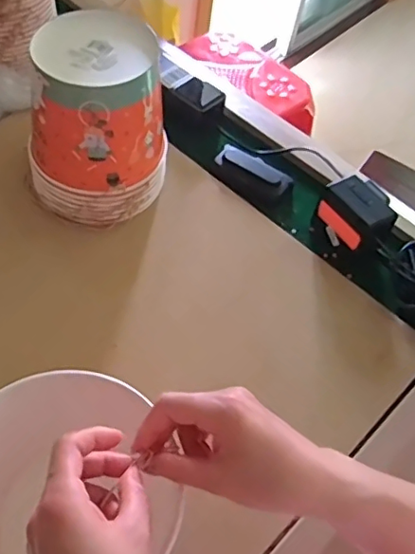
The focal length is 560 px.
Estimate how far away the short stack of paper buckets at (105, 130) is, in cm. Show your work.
Edge pixels: (97, 9), (97, 225)
Actual size ≈ 24.7 cm
Size in the image = 225 - 9 = 216 px
Depth = focal length * actual size / size in the image = 560 * 24.7 / 216 = 64.0 cm
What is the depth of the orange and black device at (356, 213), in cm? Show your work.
Edge pixels: (337, 181), (373, 246)
Actual size ≈ 8.8 cm
Size in the image = sqrt((373 - 337)^2 + (246 - 181)^2) = 74 px
Depth = focal length * actual size / size in the image = 560 * 8.8 / 74 = 66.6 cm
